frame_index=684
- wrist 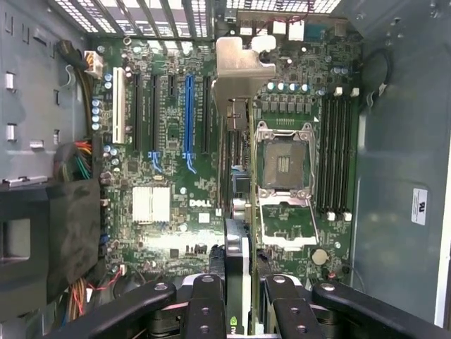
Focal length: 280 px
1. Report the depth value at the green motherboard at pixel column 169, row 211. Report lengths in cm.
Along the camera's viewing axis, the green motherboard at pixel column 169, row 211 is 33 cm out.
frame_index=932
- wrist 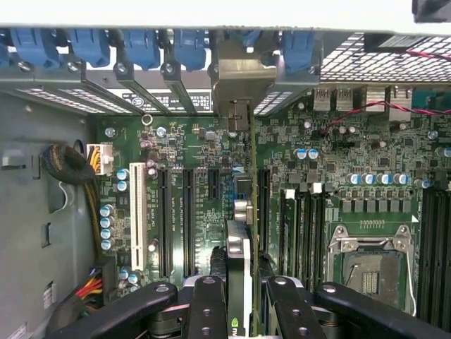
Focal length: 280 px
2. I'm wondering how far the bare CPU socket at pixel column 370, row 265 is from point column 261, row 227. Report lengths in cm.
In the real scene, point column 261, row 227 and the bare CPU socket at pixel column 370, row 265 are separated by 10 cm, point to point.
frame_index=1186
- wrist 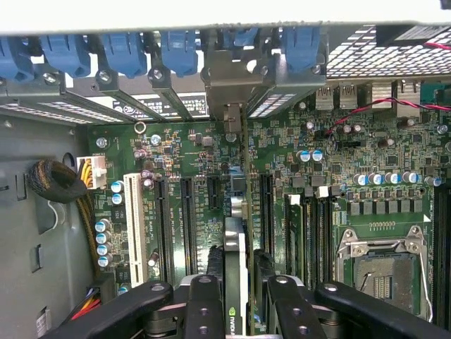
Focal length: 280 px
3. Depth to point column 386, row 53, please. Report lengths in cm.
Relative to the camera, point column 386, row 53 sits at a depth of 14 cm.
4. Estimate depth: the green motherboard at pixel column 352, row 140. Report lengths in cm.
In camera coordinates, the green motherboard at pixel column 352, row 140 has a depth of 22 cm.
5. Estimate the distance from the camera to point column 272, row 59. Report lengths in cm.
In this image, the depth of point column 272, row 59 is roughly 11 cm.
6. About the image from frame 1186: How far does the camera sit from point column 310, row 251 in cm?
The camera's distance to point column 310, row 251 comes out to 22 cm.
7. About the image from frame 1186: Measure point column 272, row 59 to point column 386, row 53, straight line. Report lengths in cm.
Between point column 272, row 59 and point column 386, row 53, the distance is 7 cm.
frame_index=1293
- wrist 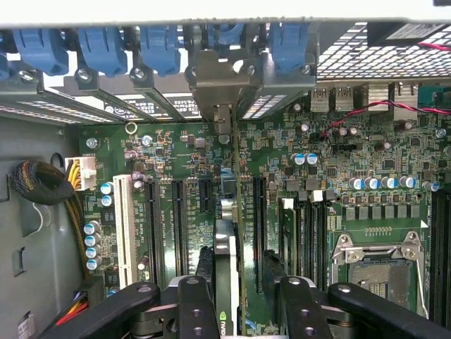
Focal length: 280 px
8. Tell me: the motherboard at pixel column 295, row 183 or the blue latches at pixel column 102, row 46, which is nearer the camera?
Between the blue latches at pixel column 102, row 46 and the motherboard at pixel column 295, row 183, the nearer to the camera turns out to be the blue latches.
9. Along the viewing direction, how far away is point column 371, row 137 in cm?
Point column 371, row 137 appears at a camera distance of 21 cm.
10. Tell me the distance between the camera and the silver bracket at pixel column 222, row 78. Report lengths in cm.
The camera sees the silver bracket at pixel column 222, row 78 at a depth of 10 cm.
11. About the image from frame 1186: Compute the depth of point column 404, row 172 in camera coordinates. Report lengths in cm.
Looking through the camera, point column 404, row 172 is about 22 cm away.
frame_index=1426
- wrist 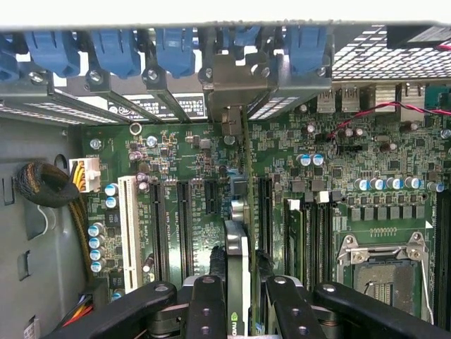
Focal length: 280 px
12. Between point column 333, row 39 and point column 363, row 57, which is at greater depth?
In terms of distance to the camera, between point column 333, row 39 and point column 363, row 57 the larger belongs to point column 363, row 57.
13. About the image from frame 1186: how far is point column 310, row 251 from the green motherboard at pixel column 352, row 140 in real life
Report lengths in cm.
The distance from the green motherboard at pixel column 352, row 140 to point column 310, row 251 is 9 cm.
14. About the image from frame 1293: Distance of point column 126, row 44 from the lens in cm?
The camera's distance to point column 126, row 44 comes out to 10 cm.
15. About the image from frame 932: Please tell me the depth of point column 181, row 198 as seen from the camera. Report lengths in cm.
Looking through the camera, point column 181, row 198 is about 23 cm away.
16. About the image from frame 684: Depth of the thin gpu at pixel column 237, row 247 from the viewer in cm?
Seen from the camera, the thin gpu at pixel column 237, row 247 lies at a depth of 13 cm.
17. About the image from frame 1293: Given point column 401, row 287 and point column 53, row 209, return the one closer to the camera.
Out of point column 401, row 287 and point column 53, row 209, closest to the camera is point column 53, row 209.
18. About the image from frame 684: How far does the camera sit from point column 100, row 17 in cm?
Point column 100, row 17 has a depth from the camera of 27 cm.
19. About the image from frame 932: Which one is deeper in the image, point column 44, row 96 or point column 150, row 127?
Given point column 150, row 127 and point column 44, row 96, the farther one from the lens is point column 150, row 127.
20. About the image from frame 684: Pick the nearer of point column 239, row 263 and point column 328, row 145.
Between point column 239, row 263 and point column 328, row 145, the lens is nearest to point column 239, row 263.
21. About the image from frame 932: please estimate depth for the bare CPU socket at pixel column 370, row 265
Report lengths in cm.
The distance from the camera to the bare CPU socket at pixel column 370, row 265 is 24 cm.
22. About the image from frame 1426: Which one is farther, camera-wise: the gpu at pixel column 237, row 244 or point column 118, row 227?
Of the two, the gpu at pixel column 237, row 244 and point column 118, row 227, the farther is point column 118, row 227.
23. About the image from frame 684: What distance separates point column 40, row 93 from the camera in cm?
The z-distance from the camera to point column 40, row 93 is 24 cm.
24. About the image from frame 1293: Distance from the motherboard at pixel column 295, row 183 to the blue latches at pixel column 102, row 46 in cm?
distance from the blue latches at pixel column 102, row 46 to the motherboard at pixel column 295, row 183 is roughly 16 cm
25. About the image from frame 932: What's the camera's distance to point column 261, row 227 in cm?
Relative to the camera, point column 261, row 227 sits at a depth of 23 cm.
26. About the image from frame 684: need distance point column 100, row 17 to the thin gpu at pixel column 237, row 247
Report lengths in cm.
Measured in 3D, the distance from point column 100, row 17 to the thin gpu at pixel column 237, row 247 is 27 cm.
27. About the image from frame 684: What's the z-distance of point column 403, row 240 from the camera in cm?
In camera coordinates, point column 403, row 240 has a depth of 25 cm.
